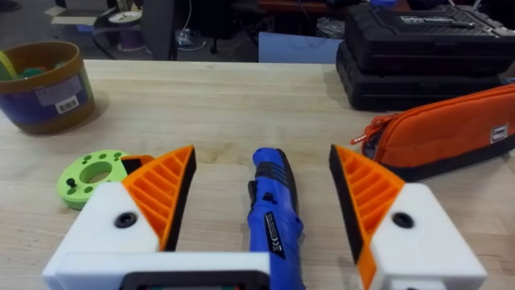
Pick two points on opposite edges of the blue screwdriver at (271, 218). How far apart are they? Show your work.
Actual size ≈ 5.3 cm
Edge pixels: (247, 219), (299, 218)
Apparent size = √((299 − 247)² + (219 − 218)²) = 52 px
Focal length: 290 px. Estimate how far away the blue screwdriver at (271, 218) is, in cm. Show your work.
Depth = focal length × actual size ÷ apparent size = 290 × 5.3 ÷ 52 = 29.6 cm
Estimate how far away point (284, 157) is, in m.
0.369
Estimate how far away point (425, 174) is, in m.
0.372
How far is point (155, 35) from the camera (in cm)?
133.9
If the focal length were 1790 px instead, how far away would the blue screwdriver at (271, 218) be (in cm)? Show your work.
Depth = focal length × actual size ÷ apparent size = 1790 × 5.3 ÷ 52 = 182.4 cm
